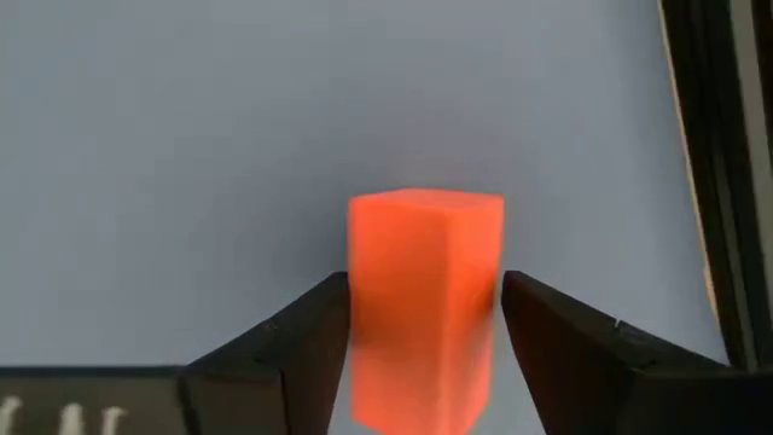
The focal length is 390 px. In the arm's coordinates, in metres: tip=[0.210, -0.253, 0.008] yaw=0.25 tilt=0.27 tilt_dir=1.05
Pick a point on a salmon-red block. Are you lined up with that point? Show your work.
Salmon-red block: at (425, 302)
Going straight down, the gripper lands at: (426, 285)
Error right in the image ≈ -0.006 m
Error up in the image ≈ 0.004 m
Image right, in the arm's axes = (cos(yaw), sin(yaw)) = (cos(0.25), sin(0.25)) = (0.969, 0.247)
Image up, in the arm's axes = (-sin(yaw), cos(yaw)) = (-0.247, 0.969)
Move = error right × image right + error up × image up = -0.006 × (0.969, 0.247) + 0.004 × (-0.247, 0.969) = (-0.007, 0.002) m
Goal = tip + move = (0.210, -0.253) + (-0.007, 0.002) = (0.203, -0.251) m
Distance to move = √((-0.007)² + 0.002²) = 0.007 m
Lined up (within 0.02 m)? 0.007 < 0.02, so yes
